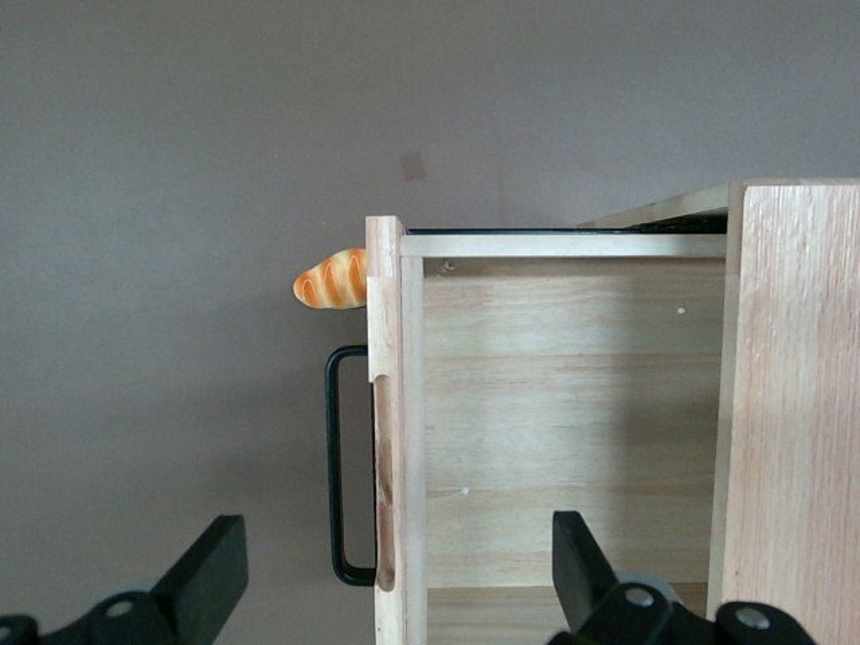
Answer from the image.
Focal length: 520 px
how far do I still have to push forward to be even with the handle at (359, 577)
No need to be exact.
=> ~0.17 m
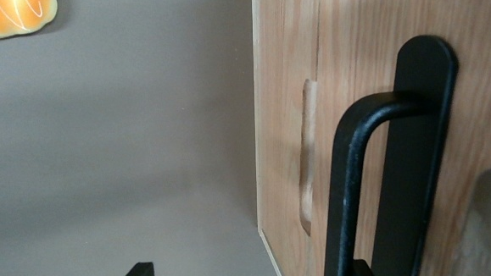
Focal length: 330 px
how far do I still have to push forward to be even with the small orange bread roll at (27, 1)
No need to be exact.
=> ~0.13 m
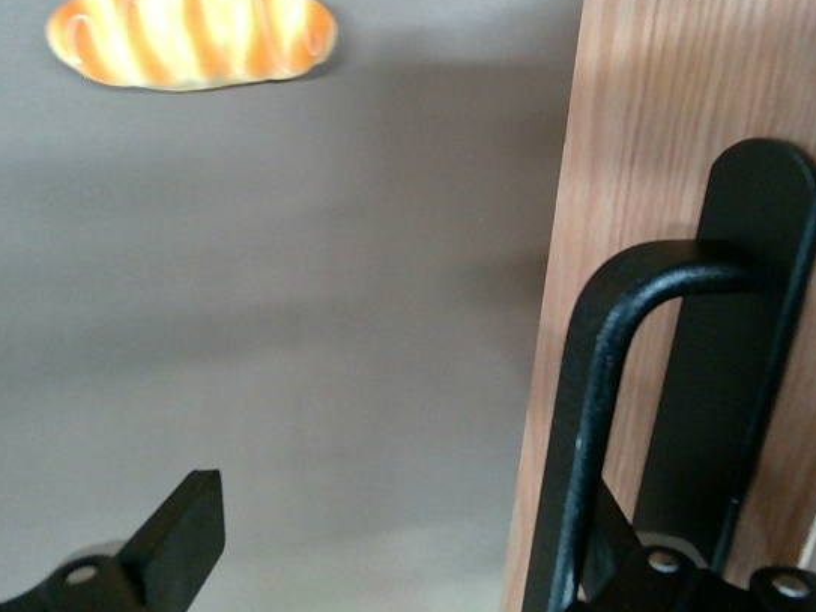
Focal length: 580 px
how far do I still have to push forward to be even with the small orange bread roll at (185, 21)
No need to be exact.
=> ~0.14 m
